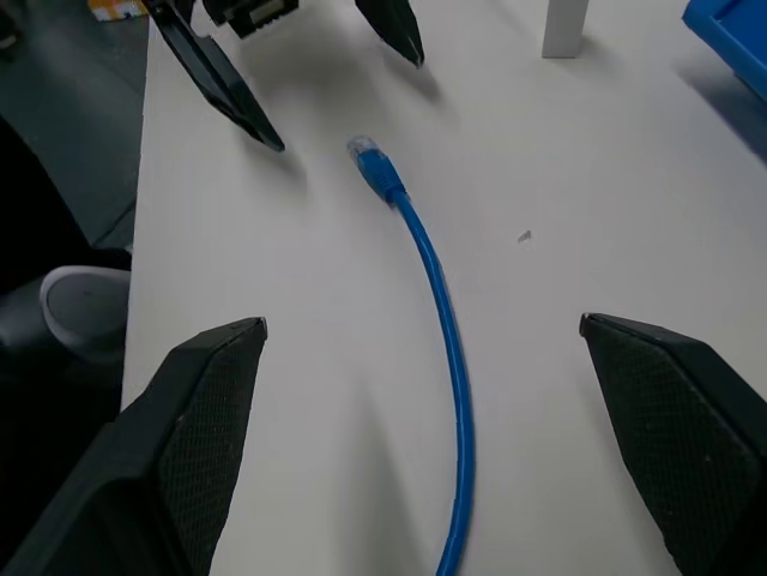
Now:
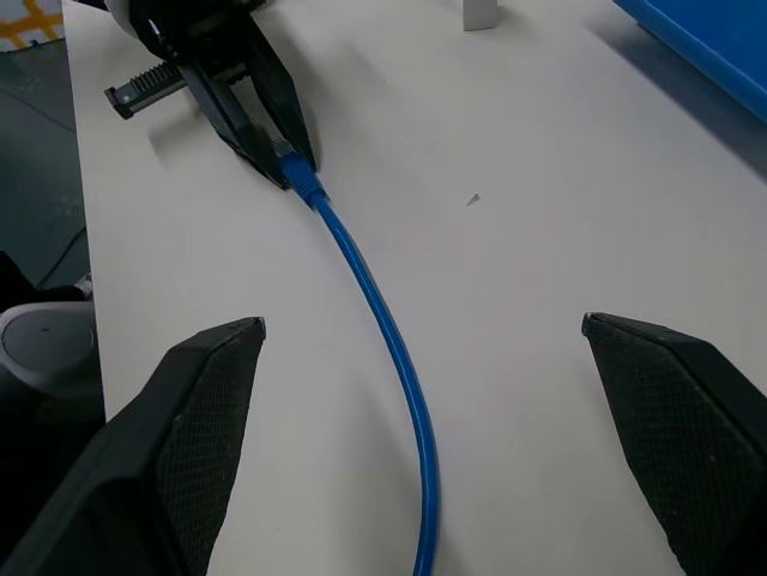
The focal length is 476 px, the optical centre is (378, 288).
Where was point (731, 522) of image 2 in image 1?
on the gripper
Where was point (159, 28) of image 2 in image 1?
moved
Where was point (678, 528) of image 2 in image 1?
on the gripper
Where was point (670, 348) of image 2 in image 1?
on the gripper
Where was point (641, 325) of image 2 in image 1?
on the gripper
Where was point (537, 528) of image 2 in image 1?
out of view
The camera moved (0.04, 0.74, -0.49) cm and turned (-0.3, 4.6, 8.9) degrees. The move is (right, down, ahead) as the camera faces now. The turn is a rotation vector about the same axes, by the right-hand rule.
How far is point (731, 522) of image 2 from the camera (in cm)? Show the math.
Match in image 1: it moves with the camera, so can't triangulate
Depth ≈ 6.0 cm
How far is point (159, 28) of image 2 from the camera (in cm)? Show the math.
Match in image 1: it moved, so can't triangulate
Depth ≈ 20.4 cm
